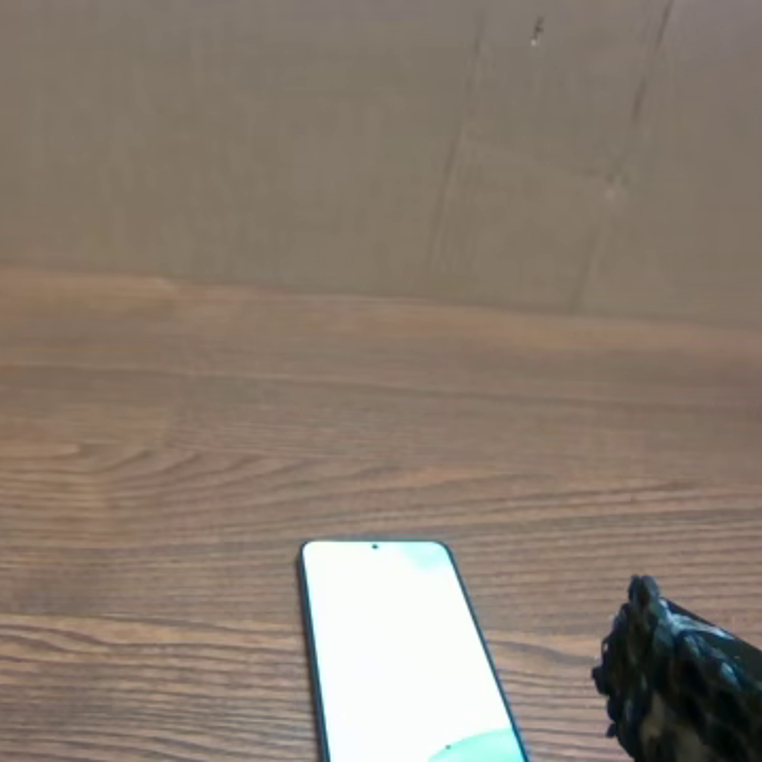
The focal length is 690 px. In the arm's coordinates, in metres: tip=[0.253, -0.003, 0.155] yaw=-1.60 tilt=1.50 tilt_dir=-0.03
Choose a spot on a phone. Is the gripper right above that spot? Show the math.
Phone: pixel (411, 705)
Going straight down, the gripper lands: below the picture
Offset right in the picture ≈ 0.065 m
Offset up in the picture ≈ 0.102 m
Picture right, in the arm's axes = (cos(yaw), sin(yaw)) = (cos(-1.60), sin(-1.60)) = (-0.029, -1.000)
Picture up, in the arm's axes = (-sin(yaw), cos(yaw)) = (1.000, -0.029)
Move = offset right · picture right + offset up · picture up = 0.065 · (-0.029, -1.000) + 0.102 · (1.000, -0.029) = (0.100, -0.068) m
Goal = tip + move = (0.253, -0.003) + (0.100, -0.068) = (0.353, -0.071) m
Distance to move = √(0.100² + (-0.068)²) = 0.121 m
Lined up (within 0.02 m)? 0.121 ≥ 0.02, so no
